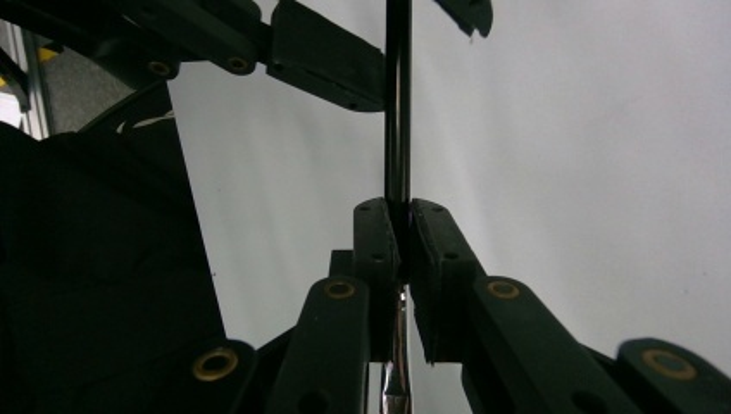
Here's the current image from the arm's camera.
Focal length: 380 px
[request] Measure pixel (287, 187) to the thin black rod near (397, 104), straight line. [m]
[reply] approximately 0.108 metres
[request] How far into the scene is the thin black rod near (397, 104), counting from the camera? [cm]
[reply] approximately 8.8 centimetres
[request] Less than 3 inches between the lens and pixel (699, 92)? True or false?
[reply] false
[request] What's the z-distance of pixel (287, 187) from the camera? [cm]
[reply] approximately 18.4 centimetres
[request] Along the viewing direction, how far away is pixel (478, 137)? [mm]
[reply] approximately 166 millimetres
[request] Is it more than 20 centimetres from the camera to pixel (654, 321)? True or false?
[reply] false
